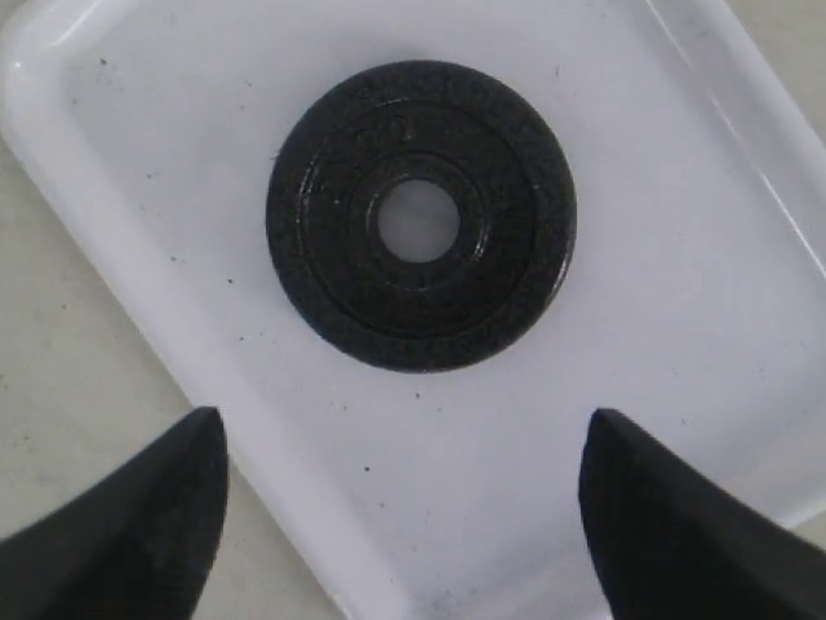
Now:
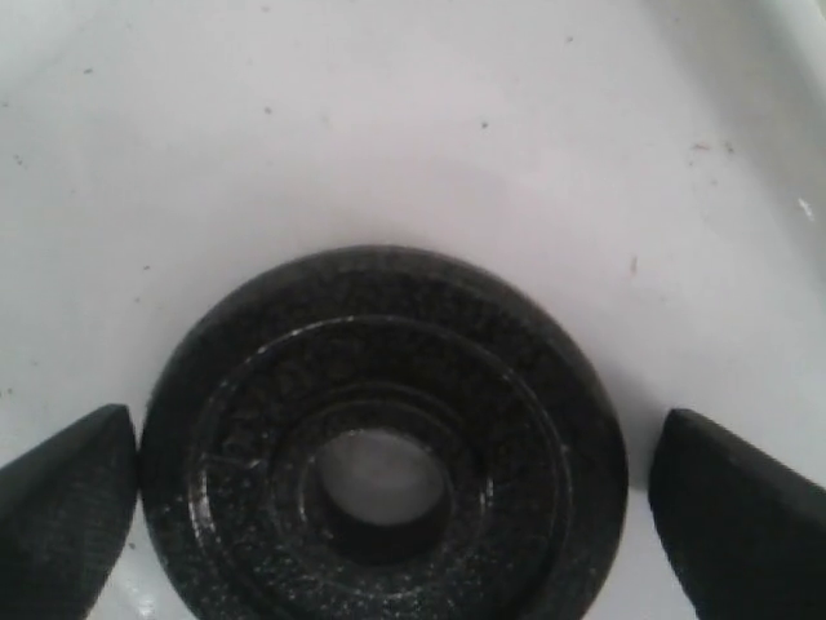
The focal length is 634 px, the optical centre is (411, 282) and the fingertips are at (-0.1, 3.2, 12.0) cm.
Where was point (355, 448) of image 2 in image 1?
[400, 207]
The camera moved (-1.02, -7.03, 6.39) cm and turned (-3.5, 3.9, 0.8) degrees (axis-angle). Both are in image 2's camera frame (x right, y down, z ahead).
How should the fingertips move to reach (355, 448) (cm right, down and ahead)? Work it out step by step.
In image 1: (400, 207)
Lens distortion: small
Without the rotation = (400, 207) rotated by (3.5, -3.9, -0.8) degrees = (355, 168)
Shift in y = 168 - 448 = -280 px
Pixels from centre = 168 - 282 = -114 px
Depth = (focal length * move down - pixels from centre * move ahead) / shift = (634 * (-7.03) - (-114) * 6.39) / (-280) = (-4457.02 - (-728.46)) / (-280) = -3728.56 / (-280) = 13.3 cm
Right of the camera = (x - centre x) * depth / focal length = (355 - 411) * 13.3 / 634 = -1.2 cm
Down from the camera = (y - centre y) * depth / focal length = (448 - 282) * 13.3 / 634 = 3.5 cm
From the fingertips = (right, down, depth) - fingertips = (-1.2, 3.5, 13.3) - (-0.1, 3.2, 12.0) = (-1.1, 0.3, 1.3) cm
If I closed now, would that point be between the fingertips? maybe
